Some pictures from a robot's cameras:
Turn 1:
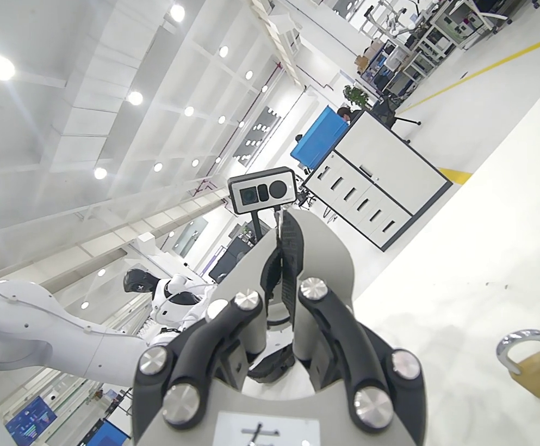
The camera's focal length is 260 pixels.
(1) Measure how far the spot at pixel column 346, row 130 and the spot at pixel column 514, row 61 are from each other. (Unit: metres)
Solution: About 2.01 metres
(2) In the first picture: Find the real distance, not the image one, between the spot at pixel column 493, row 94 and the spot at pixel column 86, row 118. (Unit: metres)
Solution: About 4.61 metres
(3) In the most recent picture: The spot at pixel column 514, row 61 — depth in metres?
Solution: About 2.30 metres
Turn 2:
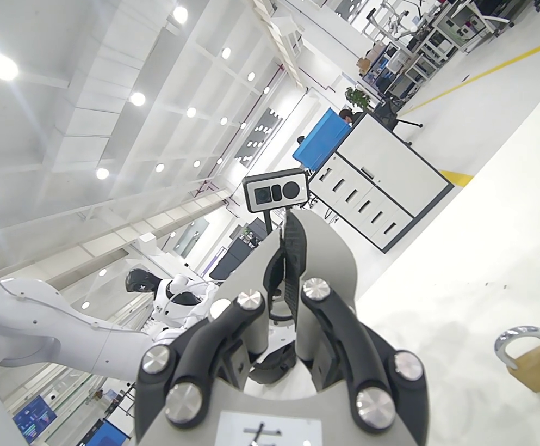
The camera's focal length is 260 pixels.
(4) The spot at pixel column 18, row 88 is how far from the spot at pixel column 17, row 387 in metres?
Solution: About 4.90 metres
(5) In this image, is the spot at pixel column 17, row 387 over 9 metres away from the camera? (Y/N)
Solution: N
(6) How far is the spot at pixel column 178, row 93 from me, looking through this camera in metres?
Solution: About 4.40 metres
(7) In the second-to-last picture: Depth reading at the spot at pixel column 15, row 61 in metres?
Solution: About 2.29 metres
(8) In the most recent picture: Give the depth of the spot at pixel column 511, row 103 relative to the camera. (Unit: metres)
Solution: About 1.96 metres
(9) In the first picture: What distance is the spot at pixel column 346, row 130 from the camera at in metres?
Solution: About 1.95 metres
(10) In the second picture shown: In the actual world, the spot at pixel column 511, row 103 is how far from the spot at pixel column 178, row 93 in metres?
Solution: About 4.46 metres
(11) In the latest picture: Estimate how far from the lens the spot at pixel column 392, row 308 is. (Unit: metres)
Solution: About 0.41 metres
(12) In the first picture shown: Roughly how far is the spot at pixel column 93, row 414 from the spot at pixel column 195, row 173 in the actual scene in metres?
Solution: About 5.45 metres
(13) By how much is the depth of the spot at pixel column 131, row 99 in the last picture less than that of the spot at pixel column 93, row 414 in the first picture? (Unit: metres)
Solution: 0.59 metres
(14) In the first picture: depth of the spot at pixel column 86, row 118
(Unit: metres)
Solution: About 3.26 metres
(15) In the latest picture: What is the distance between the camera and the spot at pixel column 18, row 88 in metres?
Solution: About 2.48 metres
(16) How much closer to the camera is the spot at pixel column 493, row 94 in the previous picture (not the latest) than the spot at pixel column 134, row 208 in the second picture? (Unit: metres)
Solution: 3.06 metres
